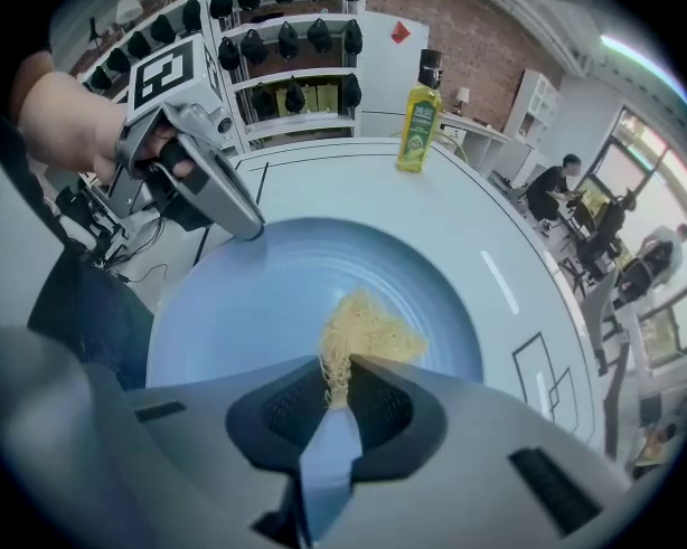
Query: Tell me which of point column 300, row 286 and point column 283, row 174 is more distant from the lens.
Result: point column 283, row 174
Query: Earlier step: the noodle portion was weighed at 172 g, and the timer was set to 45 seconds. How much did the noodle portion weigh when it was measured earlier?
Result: The noodle portion weighed 172 g.
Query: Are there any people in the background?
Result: Yes, several people.
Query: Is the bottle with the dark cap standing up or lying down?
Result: Standing upright.
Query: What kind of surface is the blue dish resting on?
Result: It is resting on a white tabletop with black lines on it.
Query: how far away is point column 440, row 262 from the yellow bottle at column 420, row 125
In millimetres, please. Leave out the unit.
Result: 220
